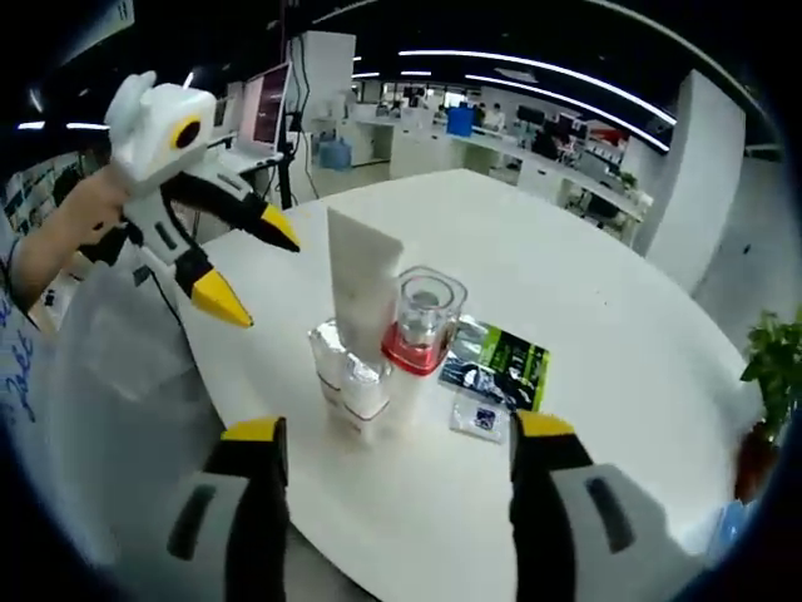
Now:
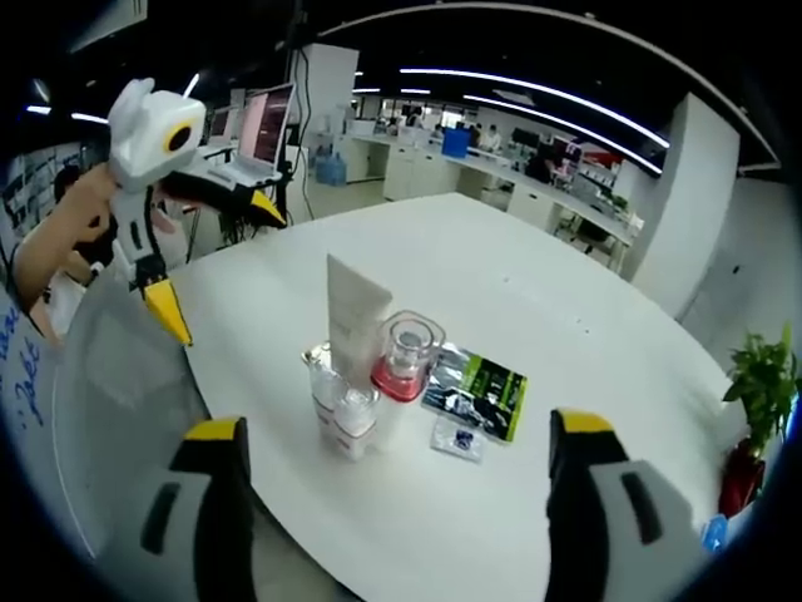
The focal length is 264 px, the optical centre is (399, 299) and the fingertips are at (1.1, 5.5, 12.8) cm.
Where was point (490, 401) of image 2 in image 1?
[512, 376]
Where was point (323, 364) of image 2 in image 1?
[330, 341]
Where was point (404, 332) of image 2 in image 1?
[418, 291]
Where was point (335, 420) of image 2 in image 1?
[343, 401]
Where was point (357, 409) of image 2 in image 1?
[368, 386]
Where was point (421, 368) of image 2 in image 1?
[439, 332]
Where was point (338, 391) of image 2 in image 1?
[346, 367]
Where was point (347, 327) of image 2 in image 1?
[353, 290]
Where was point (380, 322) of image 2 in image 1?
[390, 280]
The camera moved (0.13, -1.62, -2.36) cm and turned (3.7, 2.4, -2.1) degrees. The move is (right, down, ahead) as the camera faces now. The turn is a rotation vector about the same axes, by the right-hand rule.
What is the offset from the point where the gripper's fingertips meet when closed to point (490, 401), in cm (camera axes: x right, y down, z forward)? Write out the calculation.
Same point in image 1: (512, 376)
Lens distortion: small
Corrected for the turn = (512, 376) rotated by (-3.7, -2.4, 2.1) degrees = (498, 397)
Disparity in x = 498 - 490 = 8 px, too small to triangulate
Depth ~ 30.9 cm
Right of the camera ~ 11.8 cm
Down from the camera ~ 13.2 cm
From the fingertips = (right, down, depth) - fingertips = (11.8, 13.2, 30.9) - (1.1, 5.5, 12.8) = (10.7, 7.7, 18.1) cm
Between the fingers? no
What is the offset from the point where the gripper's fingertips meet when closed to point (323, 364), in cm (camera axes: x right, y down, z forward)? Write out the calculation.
Same point in image 1: (330, 341)
Lens distortion: too large to triangulate
Depth ~ 18.8 cm
Right of the camera ~ -5.6 cm
Down from the camera ~ 4.8 cm
From the fingertips = (right, down, depth) - fingertips = (-5.6, 4.8, 18.8) - (1.1, 5.5, 12.8) = (-6.7, -0.7, 6.0) cm
Between the fingers? no
